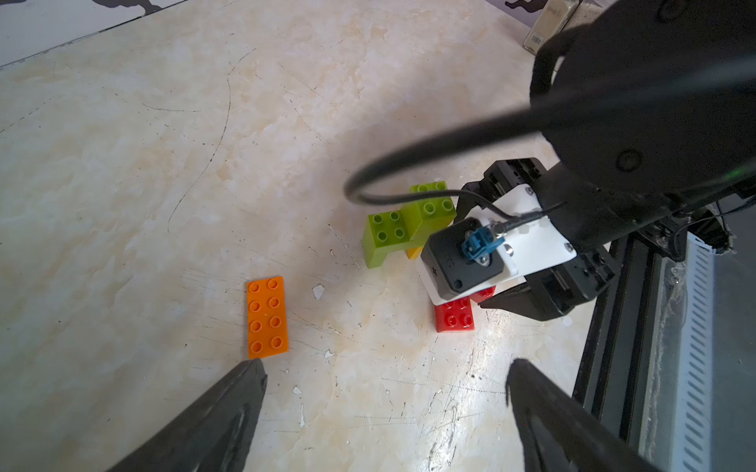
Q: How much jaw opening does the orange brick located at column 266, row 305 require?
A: Probably around 3.2cm.
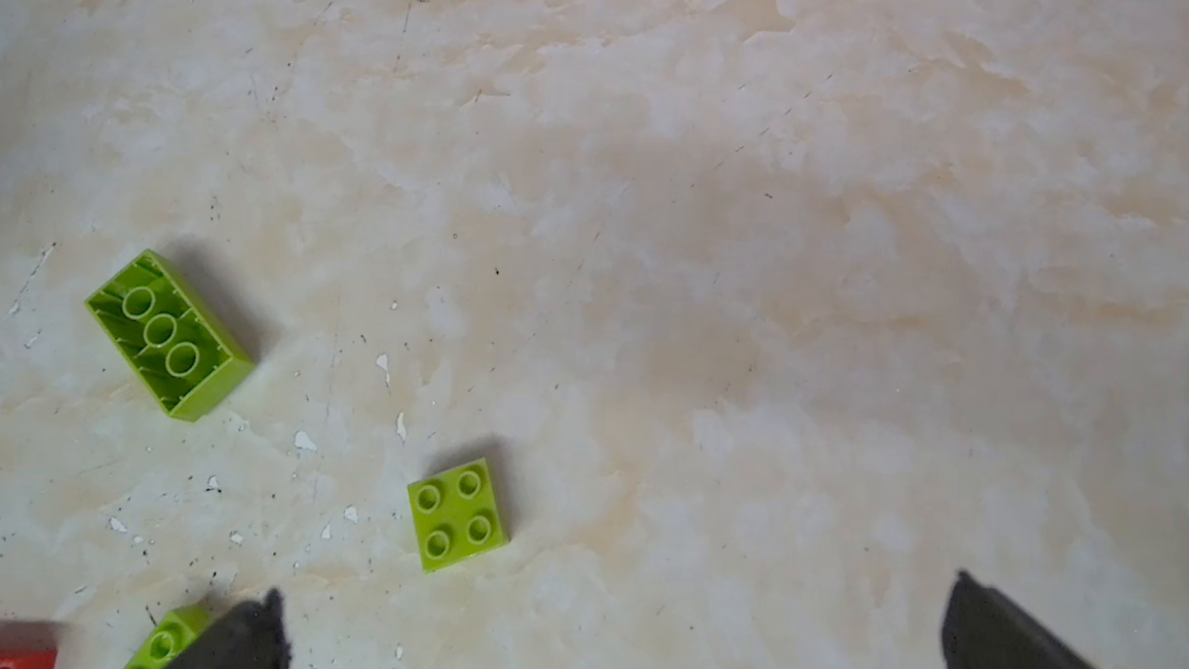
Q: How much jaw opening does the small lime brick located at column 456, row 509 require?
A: Probably around 3.2cm.
